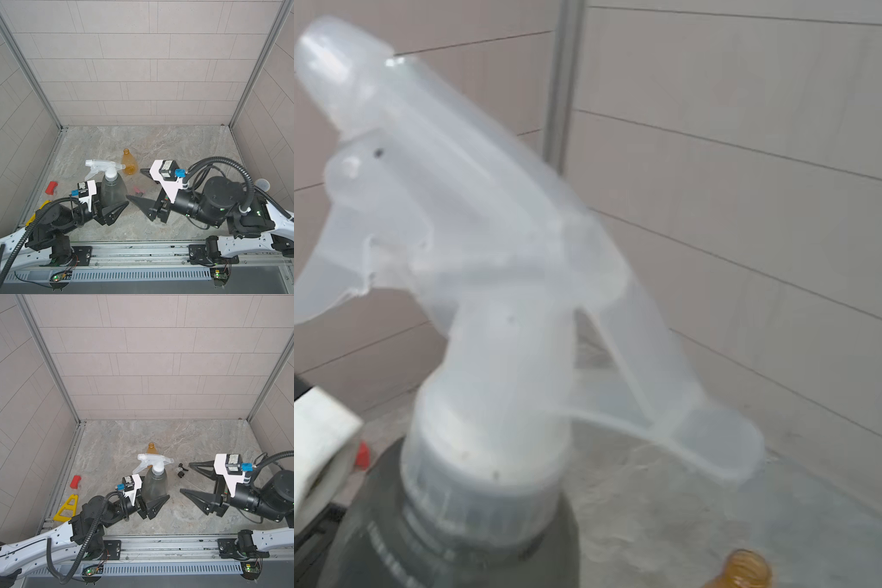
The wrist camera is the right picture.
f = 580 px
The camera is separated from point (636,78) by 85 cm.
Given point (421,2) and point (521,73), the farther one from the lens is point (521,73).
The camera is separated from point (820,205) by 77 cm.
The depth of point (657,9) is 80 cm.
By my estimate, point (691,230) is 87 cm from the camera.
